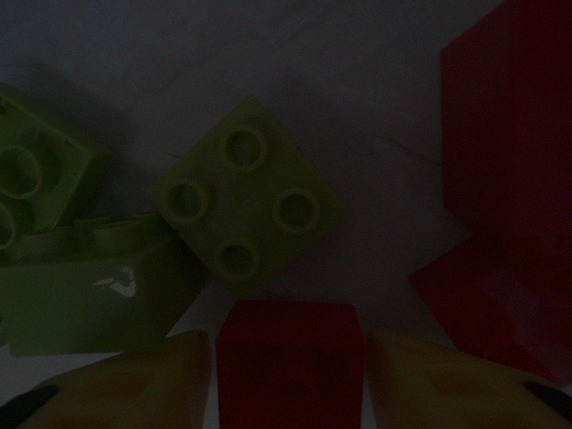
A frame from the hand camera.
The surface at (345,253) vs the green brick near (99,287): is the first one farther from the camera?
yes
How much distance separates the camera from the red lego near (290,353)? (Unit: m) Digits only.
0.078
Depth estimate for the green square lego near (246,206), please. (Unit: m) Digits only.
0.073
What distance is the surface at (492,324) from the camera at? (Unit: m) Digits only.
0.074
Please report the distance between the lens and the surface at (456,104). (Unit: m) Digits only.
0.075
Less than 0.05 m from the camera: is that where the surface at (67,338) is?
no
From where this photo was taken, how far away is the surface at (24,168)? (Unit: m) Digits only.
0.088
